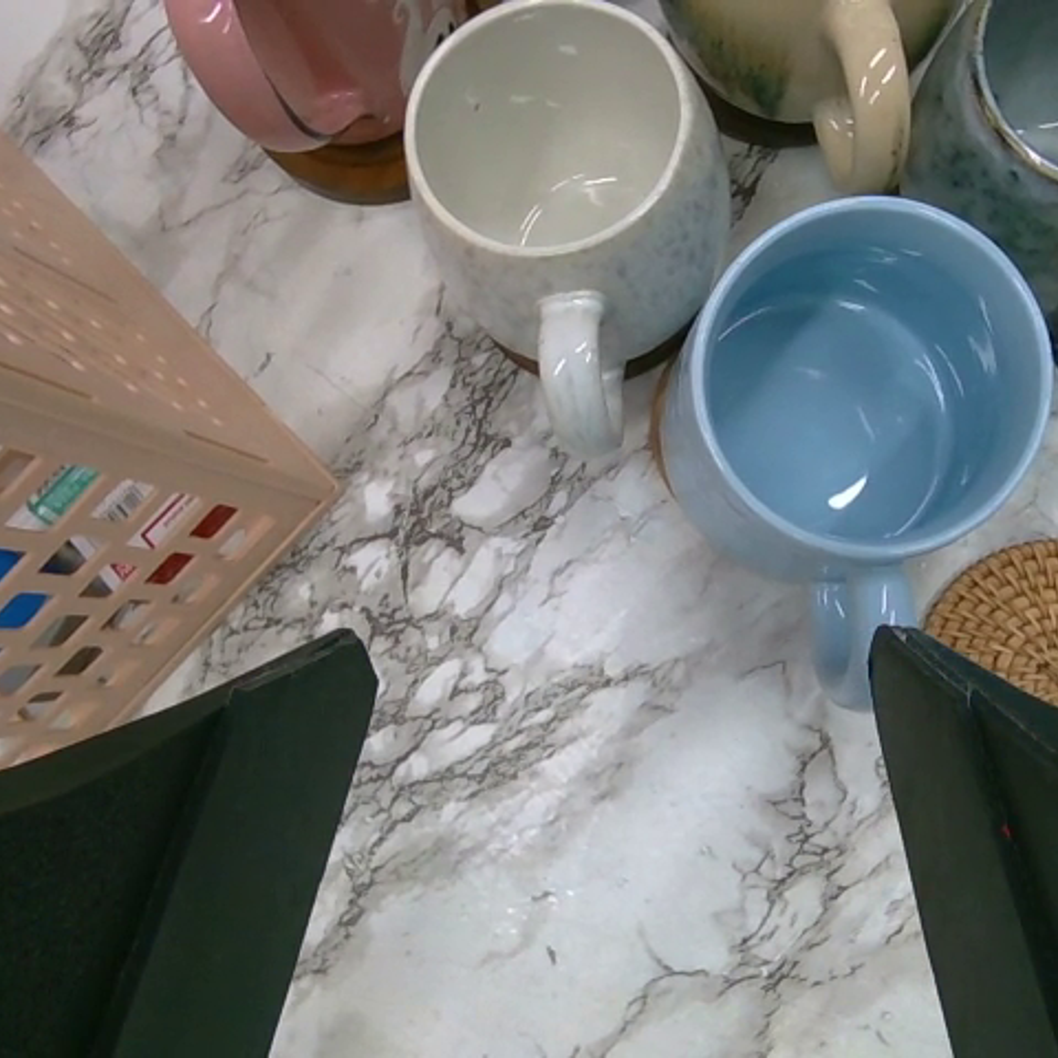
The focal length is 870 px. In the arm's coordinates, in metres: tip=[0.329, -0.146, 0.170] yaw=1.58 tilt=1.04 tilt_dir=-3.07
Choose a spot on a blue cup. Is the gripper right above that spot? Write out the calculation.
Blue cup: at (856, 417)
Where the gripper would land: (688, 666)
Error right in the picture ≈ 0.059 m
Error up in the picture ≈ 0.082 m
Picture right, in the arm's axes = (cos(yaw), sin(yaw)) = (cos(1.58), sin(1.58)) = (-0.009, 1.000)
Picture up, in the arm's axes = (-sin(yaw), cos(yaw)) = (-1.000, -0.009)
Move = error right × picture right + error up × picture up = 0.059 × (-0.009, 1.000) + 0.082 × (-1.000, -0.009) = (-0.083, 0.058) m
New position = tip + move = (0.329, -0.146) + (-0.083, 0.058) = (0.246, -0.088) m
Distance to move = √((-0.083)² + 0.058²) = 0.101 m
Lined up (within 0.02 m)? 0.101 ≥ 0.02, so no
